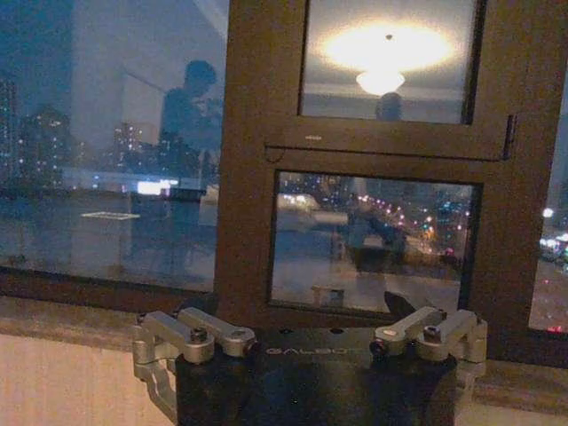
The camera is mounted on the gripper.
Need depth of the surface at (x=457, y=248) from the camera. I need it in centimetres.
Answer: about 67 centimetres
